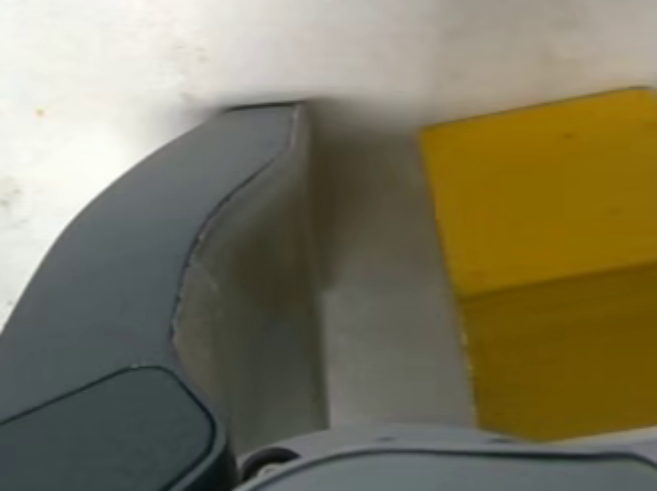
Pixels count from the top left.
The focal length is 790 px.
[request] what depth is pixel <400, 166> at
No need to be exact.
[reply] Around 143 mm.
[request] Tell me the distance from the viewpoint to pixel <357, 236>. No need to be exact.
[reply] I'd estimate 155 mm.
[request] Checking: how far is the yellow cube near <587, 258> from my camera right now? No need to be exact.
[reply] The yellow cube near <587, 258> sits about 108 mm away.
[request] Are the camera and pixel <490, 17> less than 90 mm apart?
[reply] no
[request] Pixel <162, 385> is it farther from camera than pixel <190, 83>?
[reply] no
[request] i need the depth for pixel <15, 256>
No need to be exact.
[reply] 154 mm from the camera.
